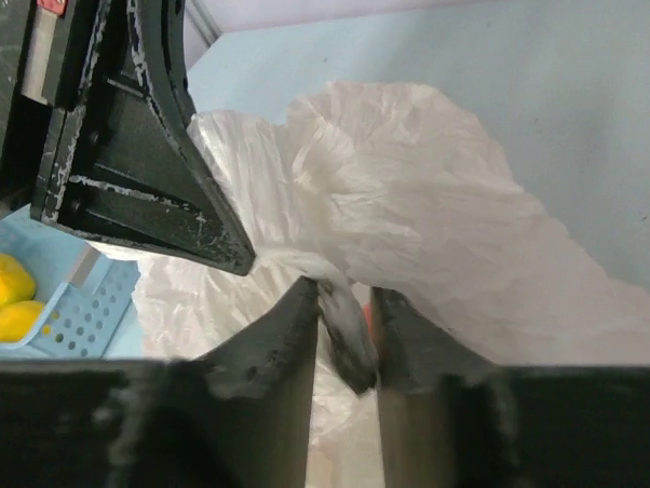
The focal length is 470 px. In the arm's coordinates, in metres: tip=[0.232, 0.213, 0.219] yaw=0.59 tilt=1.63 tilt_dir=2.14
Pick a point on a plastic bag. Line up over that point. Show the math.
Plastic bag: pixel (378, 199)
Spot straight below the gripper: (472, 466)
Offset right in the image ≈ 0.012 m (as if seen from straight overhead; perspective puts the point's pixel left of the landing spot)
Offset up in the image ≈ 0.036 m
Image right, in the arm's axes = (cos(yaw), sin(yaw)) = (cos(0.59), sin(0.59)) = (0.831, 0.556)
Image up, in the arm's axes = (-sin(yaw), cos(yaw)) = (-0.556, 0.831)
Move = offset right × image right + offset up × image up = 0.012 × (0.831, 0.556) + 0.036 × (-0.556, 0.831) = (-0.010, 0.037) m
Goal = tip + move = (0.232, 0.213) + (-0.010, 0.037) = (0.222, 0.250) m
Distance to move = √((-0.010)² + 0.037²) = 0.038 m
Already lined up (within 0.02 m)? 0.038 ≥ 0.02, so no
